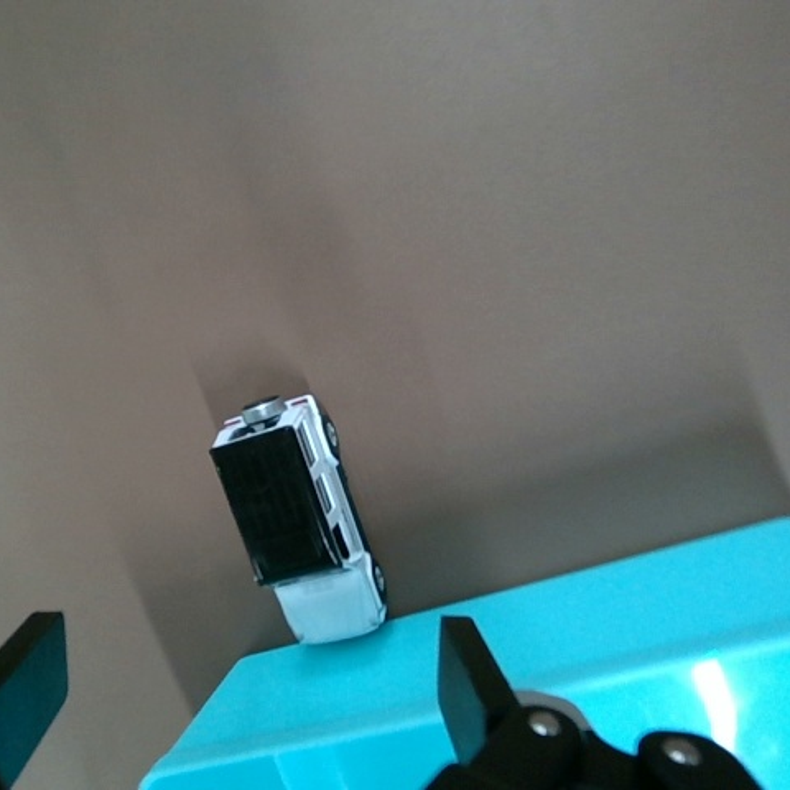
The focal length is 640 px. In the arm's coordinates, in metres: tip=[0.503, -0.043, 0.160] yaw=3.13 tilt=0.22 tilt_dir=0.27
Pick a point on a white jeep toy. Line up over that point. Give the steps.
White jeep toy: at (300, 519)
Going straight down, the gripper lands at: (331, 483)
Error right in the image ≈ -0.012 m
Error up in the image ≈ -0.012 m
Image right, in the arm's axes = (cos(yaw), sin(yaw)) = (cos(3.13), sin(3.13)) = (-1.000, 0.012)
Image up, in the arm's axes = (-sin(yaw), cos(yaw)) = (-0.012, -1.000)
Move = error right × image right + error up × image up = -0.012 × (-1.000, 0.012) + (-0.012) × (-0.012, -1.000) = (0.012, 0.012) m
New position = tip + move = (0.503, -0.043) + (0.012, 0.012) = (0.515, -0.031) m
Distance to move = √(0.012² + 0.012²) = 0.017 m
Lined up before moving (within 0.02 m)? 0.017 < 0.02, so yes
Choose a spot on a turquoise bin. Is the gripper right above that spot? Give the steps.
Turquoise bin: at (593, 639)
Going straight down, the gripper lands at: (331, 483)
Error right in the image ≈ 0.104 m
Error up in the image ≈ -0.045 m
Image right, in the arm's axes = (cos(yaw), sin(yaw)) = (cos(3.13), sin(3.13)) = (-1.000, 0.012)
Image up, in the arm's axes = (-sin(yaw), cos(yaw)) = (-0.012, -1.000)
Move = error right × image right + error up × image up = 0.104 × (-1.000, 0.012) + (-0.045) × (-0.012, -1.000) = (-0.103, 0.046) m
New position = tip + move = (0.503, -0.043) + (-0.103, 0.046) = (0.400, 0.003) m
Distance to move = √((-0.103)² + 0.046²) = 0.113 m
Lined up (within 0.02 m)? 0.113 ≥ 0.02, so no
